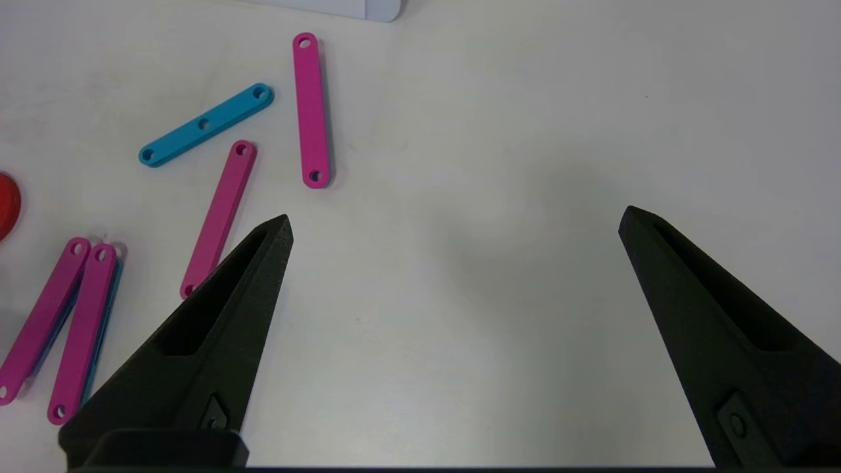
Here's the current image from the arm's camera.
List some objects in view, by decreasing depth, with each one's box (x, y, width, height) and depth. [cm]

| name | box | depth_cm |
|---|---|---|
| red round object | [0, 173, 21, 68] | 34.4 |
| blue plastic strip | [139, 83, 135, 85] | 34.1 |
| pink plastic strip | [180, 141, 77, 158] | 31.6 |
| pink plastic strip | [293, 32, 39, 157] | 31.5 |
| pink plastic strip | [0, 238, 90, 167] | 31.0 |
| pink plastic strip | [47, 243, 71, 182] | 30.2 |

